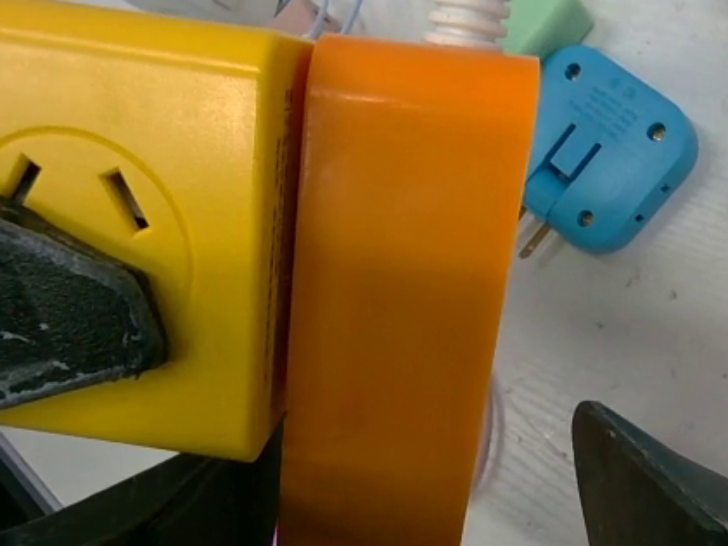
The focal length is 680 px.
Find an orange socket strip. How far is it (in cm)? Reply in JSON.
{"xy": [419, 133], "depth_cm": 8.4}
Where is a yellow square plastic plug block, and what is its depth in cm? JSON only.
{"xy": [142, 130], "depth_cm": 7.9}
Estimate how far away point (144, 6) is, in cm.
33.0
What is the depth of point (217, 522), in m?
0.103
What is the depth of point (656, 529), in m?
0.095
